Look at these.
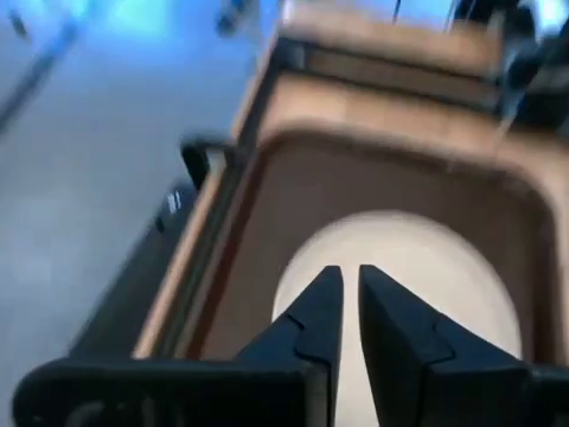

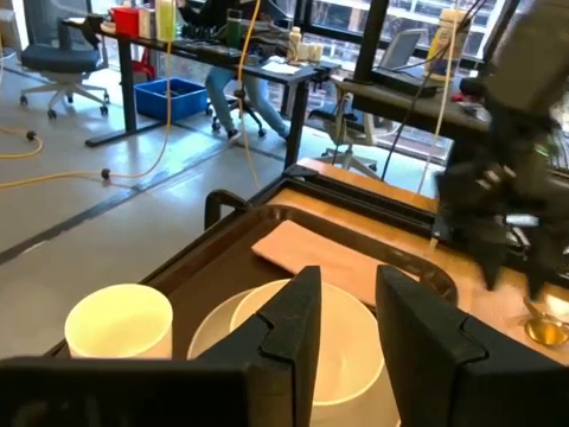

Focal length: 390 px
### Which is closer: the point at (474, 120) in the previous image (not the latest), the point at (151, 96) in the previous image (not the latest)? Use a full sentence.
Between the point at (474, 120) in the previous image (not the latest) and the point at (151, 96) in the previous image (not the latest), the one more in the foreground is the point at (474, 120) in the previous image (not the latest).

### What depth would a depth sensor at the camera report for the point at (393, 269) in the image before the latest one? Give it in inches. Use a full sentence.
The distance between the lens and the point at (393, 269) in the image before the latest one is 15.8 in.

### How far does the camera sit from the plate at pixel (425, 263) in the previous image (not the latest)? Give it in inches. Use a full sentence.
Along the camera's viewing axis, the plate at pixel (425, 263) in the previous image (not the latest) is 15.9 in out.

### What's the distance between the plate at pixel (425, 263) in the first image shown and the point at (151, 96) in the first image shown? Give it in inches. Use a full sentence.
distance from the plate at pixel (425, 263) in the first image shown to the point at (151, 96) in the first image shown is roughly 59.1 in

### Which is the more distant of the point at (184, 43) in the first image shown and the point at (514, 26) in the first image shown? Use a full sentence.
Comparing the point at (514, 26) in the first image shown and the point at (184, 43) in the first image shown, the more distant object is the point at (184, 43) in the first image shown.

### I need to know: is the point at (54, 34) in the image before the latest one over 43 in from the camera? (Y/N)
Y

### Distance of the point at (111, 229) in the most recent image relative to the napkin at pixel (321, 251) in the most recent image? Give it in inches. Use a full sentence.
The segment joining the napkin at pixel (321, 251) in the most recent image and the point at (111, 229) in the most recent image has a length of 63.3 in.

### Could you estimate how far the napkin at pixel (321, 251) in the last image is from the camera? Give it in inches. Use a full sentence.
The napkin at pixel (321, 251) in the last image appears at a camera distance of 23.8 in.

